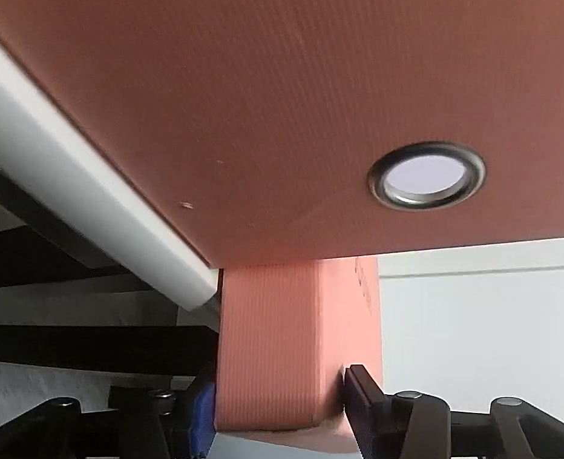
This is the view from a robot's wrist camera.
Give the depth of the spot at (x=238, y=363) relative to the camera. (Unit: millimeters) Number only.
137
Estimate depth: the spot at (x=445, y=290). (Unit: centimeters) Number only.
63.1
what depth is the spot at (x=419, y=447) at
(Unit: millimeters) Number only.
76
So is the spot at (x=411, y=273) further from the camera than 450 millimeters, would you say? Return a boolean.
true
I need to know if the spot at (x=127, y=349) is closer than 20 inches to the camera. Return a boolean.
true
